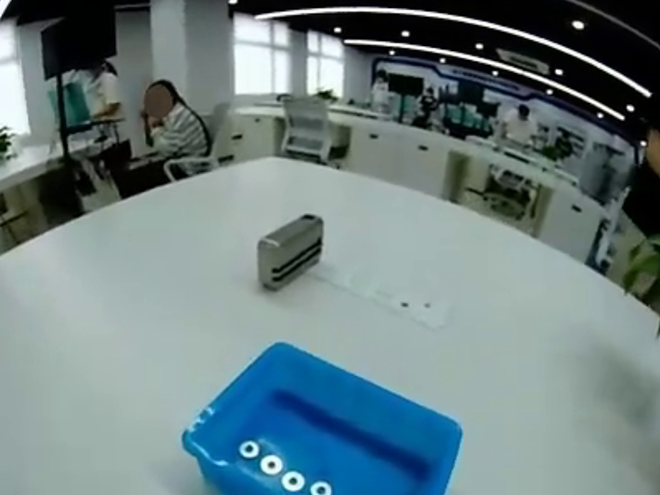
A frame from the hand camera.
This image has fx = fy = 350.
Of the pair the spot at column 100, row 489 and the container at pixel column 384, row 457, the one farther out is the container at pixel column 384, row 457.
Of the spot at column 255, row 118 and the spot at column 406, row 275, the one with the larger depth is the spot at column 255, row 118.
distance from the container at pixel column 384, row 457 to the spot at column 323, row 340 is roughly 14.8 cm
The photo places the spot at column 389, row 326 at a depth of 39.5 cm.
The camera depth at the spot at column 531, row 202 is 378.2 cm.
